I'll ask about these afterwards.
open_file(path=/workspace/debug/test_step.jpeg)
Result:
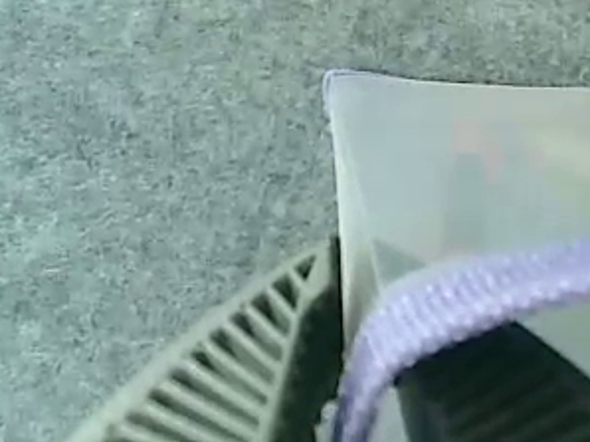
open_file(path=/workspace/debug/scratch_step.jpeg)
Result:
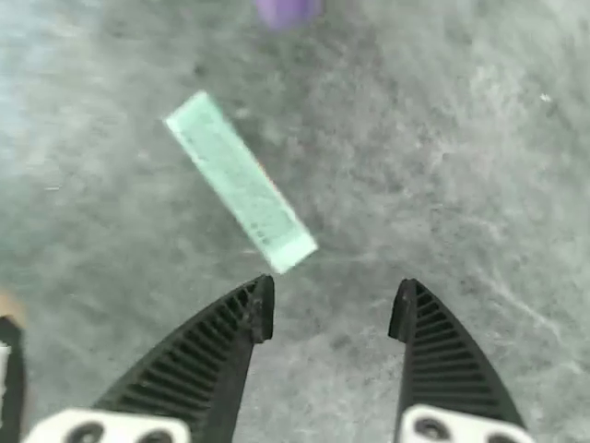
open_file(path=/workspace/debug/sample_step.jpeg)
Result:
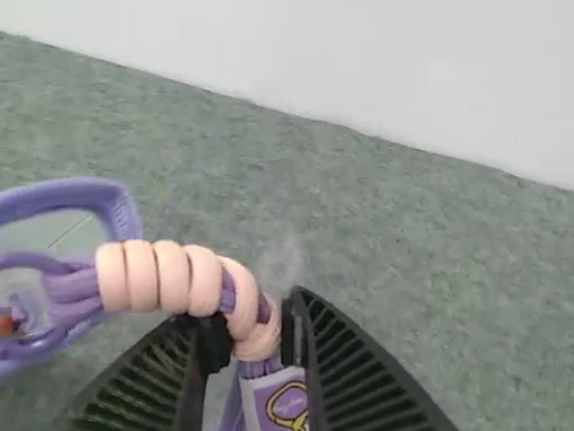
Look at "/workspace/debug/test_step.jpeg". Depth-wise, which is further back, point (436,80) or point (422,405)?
point (436,80)
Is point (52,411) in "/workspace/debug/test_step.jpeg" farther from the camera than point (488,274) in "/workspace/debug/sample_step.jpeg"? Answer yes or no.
no
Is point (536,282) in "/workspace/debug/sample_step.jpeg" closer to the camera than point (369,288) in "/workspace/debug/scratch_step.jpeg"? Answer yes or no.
no
